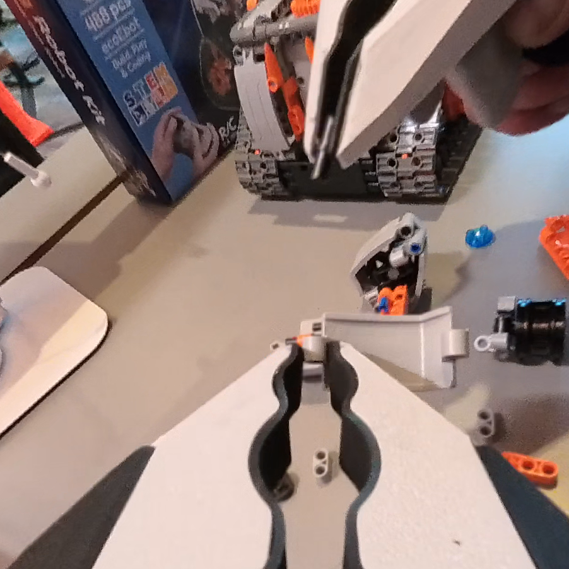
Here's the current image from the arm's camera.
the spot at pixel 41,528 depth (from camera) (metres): 0.271
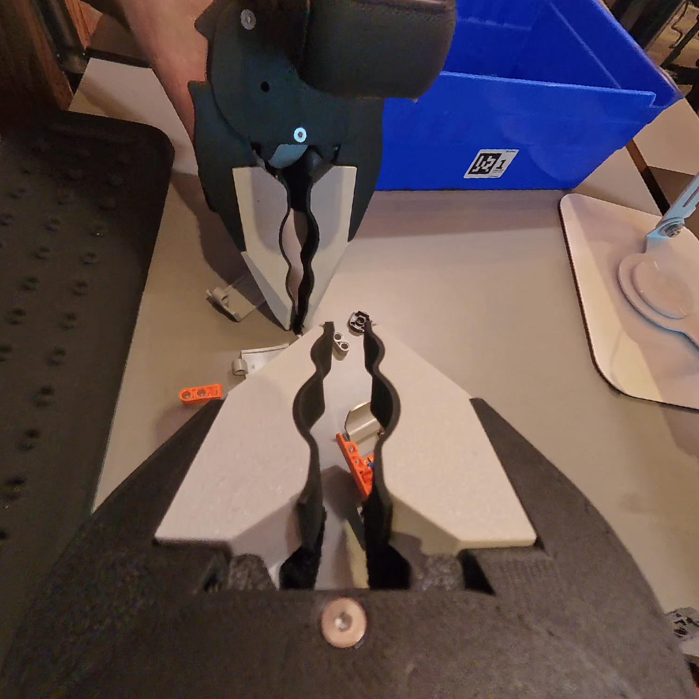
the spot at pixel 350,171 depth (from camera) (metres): 0.199
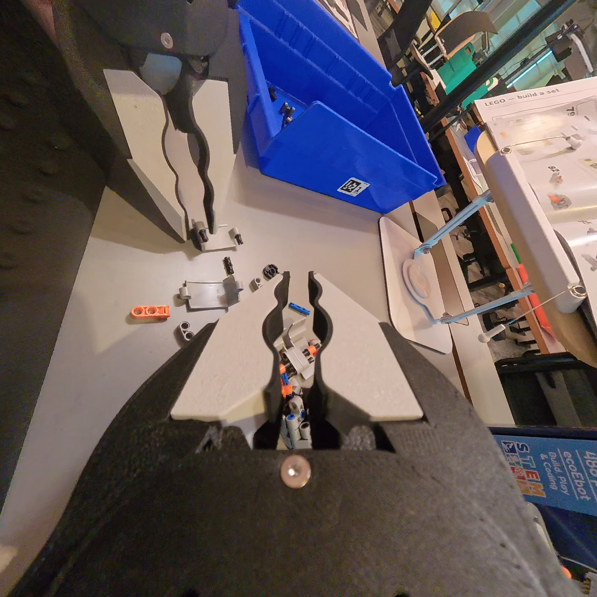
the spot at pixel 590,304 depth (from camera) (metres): 0.233
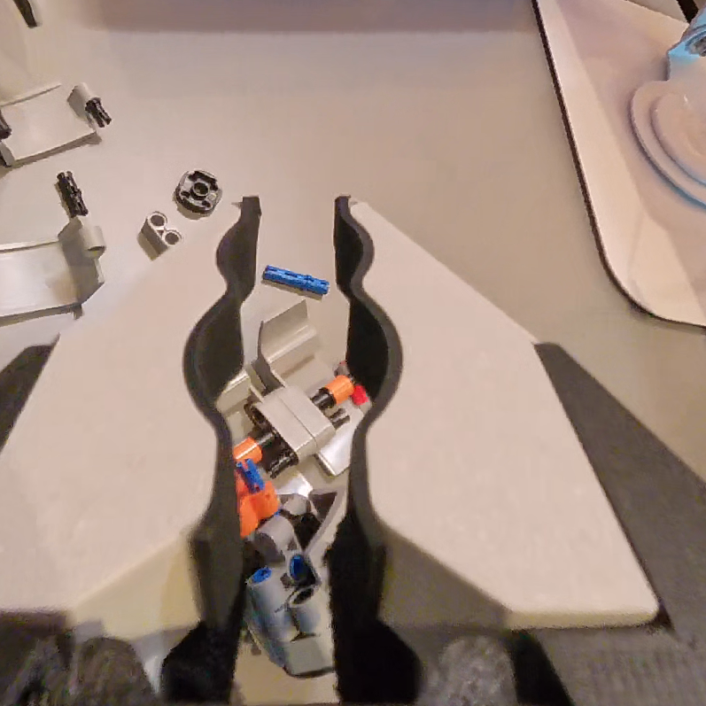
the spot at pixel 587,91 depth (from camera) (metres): 0.384
